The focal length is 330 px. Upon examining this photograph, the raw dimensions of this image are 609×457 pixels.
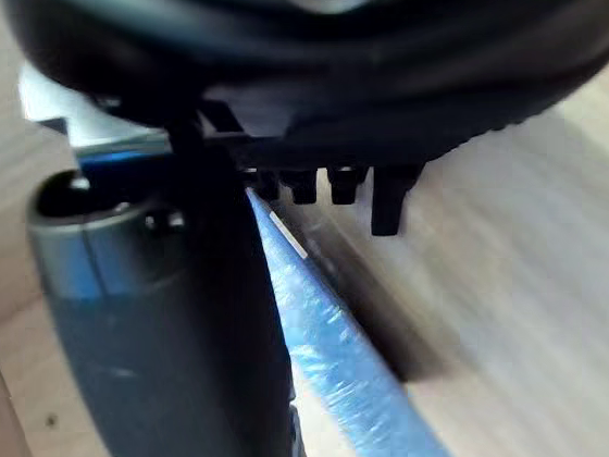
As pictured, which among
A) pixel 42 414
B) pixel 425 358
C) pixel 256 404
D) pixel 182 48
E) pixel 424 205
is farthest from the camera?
pixel 42 414

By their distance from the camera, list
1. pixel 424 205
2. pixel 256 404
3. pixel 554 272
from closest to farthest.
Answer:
pixel 256 404
pixel 554 272
pixel 424 205

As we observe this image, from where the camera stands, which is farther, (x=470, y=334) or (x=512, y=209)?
(x=470, y=334)

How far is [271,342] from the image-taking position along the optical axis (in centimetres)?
7.2

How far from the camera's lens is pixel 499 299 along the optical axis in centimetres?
13.6

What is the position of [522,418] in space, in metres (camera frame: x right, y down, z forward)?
(0.104, 0.091, 0.149)

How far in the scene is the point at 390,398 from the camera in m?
0.15

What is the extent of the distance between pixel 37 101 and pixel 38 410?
18.29 inches

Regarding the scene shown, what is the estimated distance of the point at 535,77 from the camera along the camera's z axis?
1.98 inches

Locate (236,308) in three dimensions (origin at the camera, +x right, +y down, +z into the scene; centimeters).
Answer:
(-1.3, 1.5, 6.2)

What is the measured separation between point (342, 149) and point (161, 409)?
0.199 feet

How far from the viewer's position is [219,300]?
5.8cm

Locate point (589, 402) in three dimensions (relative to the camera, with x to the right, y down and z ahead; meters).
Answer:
(0.111, 0.067, 0.120)

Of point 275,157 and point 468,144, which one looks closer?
point 275,157

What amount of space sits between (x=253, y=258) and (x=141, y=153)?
0.03m

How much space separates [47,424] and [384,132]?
0.49 metres

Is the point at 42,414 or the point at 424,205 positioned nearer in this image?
the point at 424,205

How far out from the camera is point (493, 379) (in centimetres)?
15.5

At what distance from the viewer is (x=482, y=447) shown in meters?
0.18

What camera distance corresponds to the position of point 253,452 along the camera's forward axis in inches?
2.63

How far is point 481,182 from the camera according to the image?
0.12 meters

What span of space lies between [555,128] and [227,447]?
122 mm

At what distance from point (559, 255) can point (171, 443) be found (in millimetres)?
126
